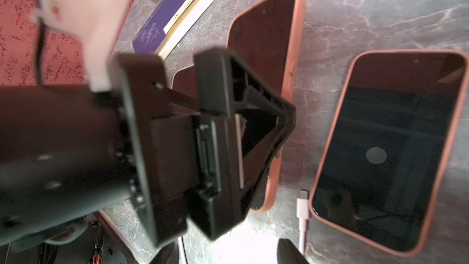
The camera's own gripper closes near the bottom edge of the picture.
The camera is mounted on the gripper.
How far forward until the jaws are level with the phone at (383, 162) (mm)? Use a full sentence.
Moving straight along its axis, the tool tip reaches the level of the phone at (383, 162) after 64 mm.
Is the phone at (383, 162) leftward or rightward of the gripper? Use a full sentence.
The lateral correction needed for the phone at (383, 162) is to the right.
